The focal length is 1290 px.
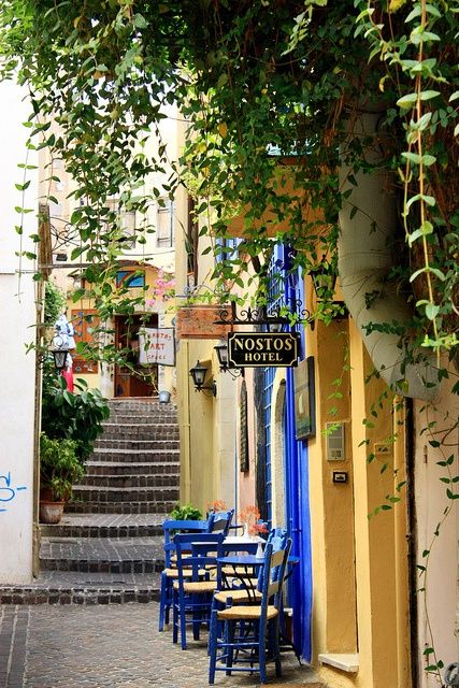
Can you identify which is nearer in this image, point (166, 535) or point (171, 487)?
point (166, 535)

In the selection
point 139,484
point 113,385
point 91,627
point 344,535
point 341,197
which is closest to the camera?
point 341,197

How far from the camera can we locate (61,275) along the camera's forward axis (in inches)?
1820

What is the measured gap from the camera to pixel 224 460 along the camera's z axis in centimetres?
1891

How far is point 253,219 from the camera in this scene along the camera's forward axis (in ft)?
20.8

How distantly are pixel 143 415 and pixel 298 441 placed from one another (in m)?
19.1

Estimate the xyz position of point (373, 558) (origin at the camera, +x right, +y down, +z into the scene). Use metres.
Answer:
(0.91, 1.35, 8.13)

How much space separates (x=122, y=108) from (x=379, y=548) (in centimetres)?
380

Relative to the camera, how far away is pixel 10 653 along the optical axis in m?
11.5

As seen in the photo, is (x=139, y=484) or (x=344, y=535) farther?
(x=139, y=484)

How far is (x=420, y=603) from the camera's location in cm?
673

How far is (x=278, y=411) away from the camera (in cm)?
1309

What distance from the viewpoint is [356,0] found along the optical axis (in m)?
4.16

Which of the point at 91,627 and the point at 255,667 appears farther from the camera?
the point at 91,627

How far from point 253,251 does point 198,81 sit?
34.6 inches

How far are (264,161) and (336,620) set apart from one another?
192 inches

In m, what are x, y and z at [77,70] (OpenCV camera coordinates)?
(-0.69, -1.25, 5.87)

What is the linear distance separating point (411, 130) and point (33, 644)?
366 inches

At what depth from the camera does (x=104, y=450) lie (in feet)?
87.4

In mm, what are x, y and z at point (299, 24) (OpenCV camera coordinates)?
(236, -1082, 4355)

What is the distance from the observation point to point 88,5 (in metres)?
5.53

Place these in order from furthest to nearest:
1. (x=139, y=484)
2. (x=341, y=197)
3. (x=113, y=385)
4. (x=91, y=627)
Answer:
(x=113, y=385) → (x=139, y=484) → (x=91, y=627) → (x=341, y=197)

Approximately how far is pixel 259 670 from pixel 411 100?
7.25 m
